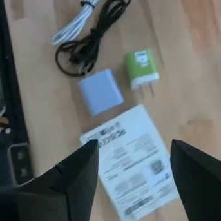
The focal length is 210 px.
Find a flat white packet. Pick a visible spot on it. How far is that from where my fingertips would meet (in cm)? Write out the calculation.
Where the fingertips would meet: at (139, 152), depth ≈ 10.9 cm
Flat white packet: at (129, 160), depth ≈ 23.3 cm
Ahead = object depth − fingertip depth = 23.3 − 10.9 = 12.4 cm
Right of the fingertips ≈ 0.2 cm
Down from the fingertips ≈ 3.1 cm
Total distance = √(ahead² + right² + down²) = √(12.4² + 0.2² + 3.1²) = 12.8 cm
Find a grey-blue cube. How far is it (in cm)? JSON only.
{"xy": [100, 90], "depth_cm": 23.1}
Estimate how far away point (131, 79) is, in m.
0.24
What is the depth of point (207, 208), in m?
0.07
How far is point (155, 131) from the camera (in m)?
0.24
